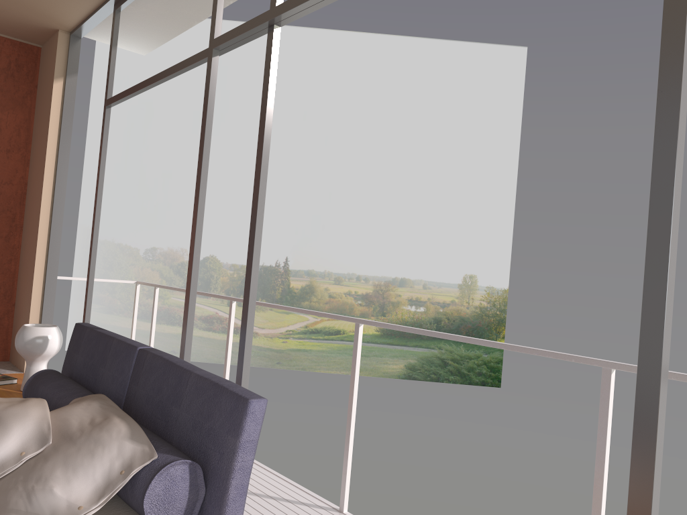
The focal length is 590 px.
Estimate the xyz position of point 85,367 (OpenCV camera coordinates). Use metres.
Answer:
(-1.16, 0.49, 2.67)

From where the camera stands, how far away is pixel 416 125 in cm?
2208

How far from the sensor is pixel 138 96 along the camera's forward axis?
22023 mm

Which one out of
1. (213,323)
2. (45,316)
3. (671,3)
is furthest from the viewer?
(213,323)

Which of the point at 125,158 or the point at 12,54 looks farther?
the point at 125,158

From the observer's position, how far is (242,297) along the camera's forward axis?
21842mm

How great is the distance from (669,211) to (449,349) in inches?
832

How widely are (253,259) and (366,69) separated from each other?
20.8 metres

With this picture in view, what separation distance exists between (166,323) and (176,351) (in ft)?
3.52

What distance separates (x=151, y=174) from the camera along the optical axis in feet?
72.0

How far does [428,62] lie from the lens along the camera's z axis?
872 inches

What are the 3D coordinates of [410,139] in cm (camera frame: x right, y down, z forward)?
(250, -437, 2206)

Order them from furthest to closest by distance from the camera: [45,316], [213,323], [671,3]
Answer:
[213,323]
[45,316]
[671,3]

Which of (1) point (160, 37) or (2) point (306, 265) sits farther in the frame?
(2) point (306, 265)

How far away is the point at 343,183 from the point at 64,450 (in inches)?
808

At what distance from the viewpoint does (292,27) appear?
22135mm

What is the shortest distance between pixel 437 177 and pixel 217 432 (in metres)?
20.9

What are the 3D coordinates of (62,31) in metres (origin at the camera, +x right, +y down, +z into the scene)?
(-2.37, -1.91, 5.03)

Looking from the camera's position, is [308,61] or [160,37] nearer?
[160,37]

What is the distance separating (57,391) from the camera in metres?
2.40

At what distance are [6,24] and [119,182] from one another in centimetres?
1781

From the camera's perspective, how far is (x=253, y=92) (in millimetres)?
22068

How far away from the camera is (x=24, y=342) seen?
301 centimetres
